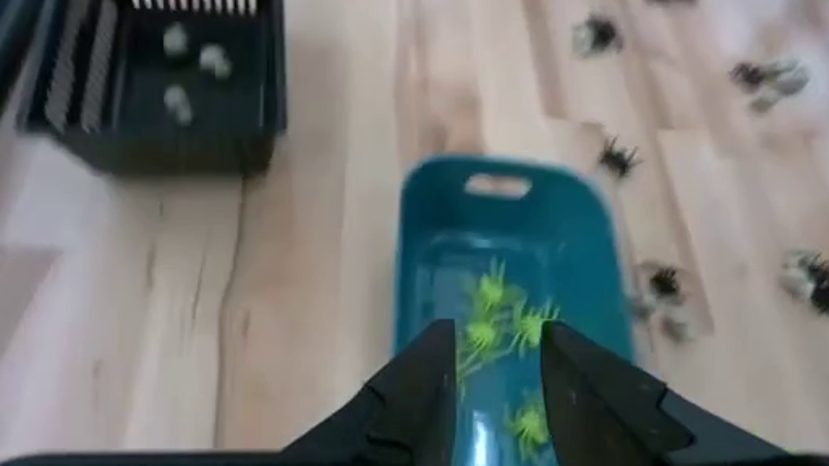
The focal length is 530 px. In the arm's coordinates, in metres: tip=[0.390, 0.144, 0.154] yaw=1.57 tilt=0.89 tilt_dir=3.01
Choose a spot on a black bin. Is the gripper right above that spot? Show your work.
Black bin: pixel (159, 54)
Going straight down, the gripper lands at: (423, 460)
Offset right in the picture ≈ -0.169 m
Offset up in the picture ≈ 0.224 m
Picture right, in the arm's axes = (cos(yaw), sin(yaw)) = (cos(1.57), sin(1.57)) = (0.001, 1.000)
Picture up, in the arm's axes = (-sin(yaw), cos(yaw)) = (-1.000, 0.001)
Move = offset right × picture right + offset up × picture up = -0.169 × (0.001, 1.000) + 0.224 × (-1.000, 0.001) = (-0.224, -0.169) m
Goal = tip + move = (0.390, 0.144) + (-0.224, -0.169) = (0.166, -0.025) m
Length of the move = √((-0.224)² + (-0.169)²) = 0.281 m
Lined up (within 0.02 m)? 0.281 ≥ 0.02, so no
